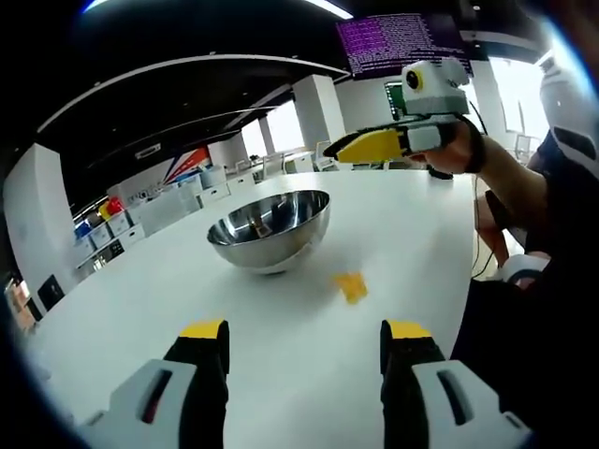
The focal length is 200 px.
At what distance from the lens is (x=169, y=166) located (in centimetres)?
582.8

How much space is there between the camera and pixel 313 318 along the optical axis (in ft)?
0.687

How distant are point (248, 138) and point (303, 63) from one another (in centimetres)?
364.5

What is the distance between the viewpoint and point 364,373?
0.430ft

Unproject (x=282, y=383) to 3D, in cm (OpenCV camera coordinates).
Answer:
(-2.2, 14.1, 13.9)

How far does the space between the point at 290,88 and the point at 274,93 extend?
0.471 meters

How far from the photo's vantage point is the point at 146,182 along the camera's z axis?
554.6 cm

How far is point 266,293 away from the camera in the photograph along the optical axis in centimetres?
27.1

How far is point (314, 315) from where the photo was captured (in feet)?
0.698

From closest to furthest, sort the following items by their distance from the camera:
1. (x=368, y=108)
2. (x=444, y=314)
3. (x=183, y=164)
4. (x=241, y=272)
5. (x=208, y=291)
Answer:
(x=444, y=314)
(x=208, y=291)
(x=241, y=272)
(x=368, y=108)
(x=183, y=164)

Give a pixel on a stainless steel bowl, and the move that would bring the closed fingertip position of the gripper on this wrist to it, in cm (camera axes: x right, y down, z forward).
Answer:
[271,245], offset (-3.7, -3.1, 10.1)

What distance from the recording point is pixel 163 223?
1.163 m

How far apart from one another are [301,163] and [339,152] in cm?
315.4

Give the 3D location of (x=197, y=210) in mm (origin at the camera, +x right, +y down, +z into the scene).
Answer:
(-823, -139, 1333)

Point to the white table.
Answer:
[131,299]

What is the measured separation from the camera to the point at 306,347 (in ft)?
0.571

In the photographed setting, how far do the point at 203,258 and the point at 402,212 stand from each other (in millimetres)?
478

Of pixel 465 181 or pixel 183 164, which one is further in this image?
pixel 183 164

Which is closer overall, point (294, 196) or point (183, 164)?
point (294, 196)
